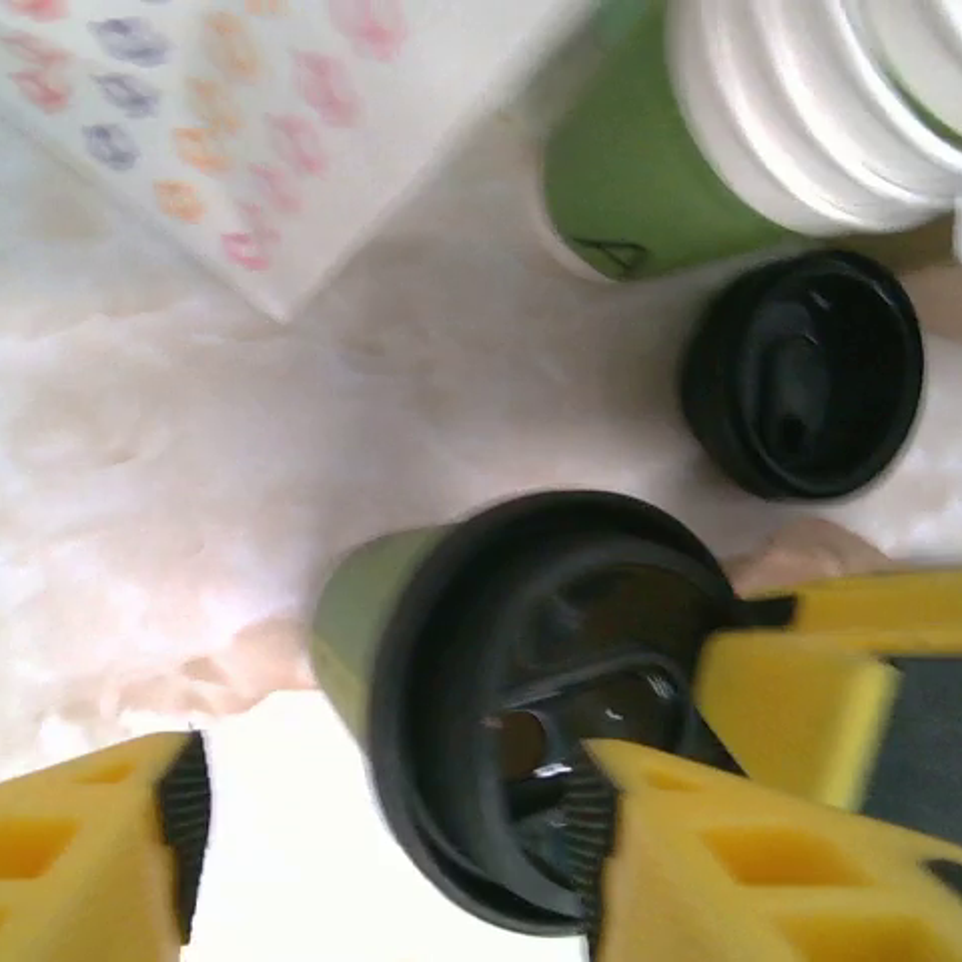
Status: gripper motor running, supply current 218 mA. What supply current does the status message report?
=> The status message reports a supply current of 218 mA.
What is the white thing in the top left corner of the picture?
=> Something white with rows of colored marks
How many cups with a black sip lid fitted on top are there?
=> Just one
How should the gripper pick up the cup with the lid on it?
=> Grip it gently around its sides, keeping it upright and without crushing it or popping the lid off.
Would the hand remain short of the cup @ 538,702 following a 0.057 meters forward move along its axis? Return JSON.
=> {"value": false}
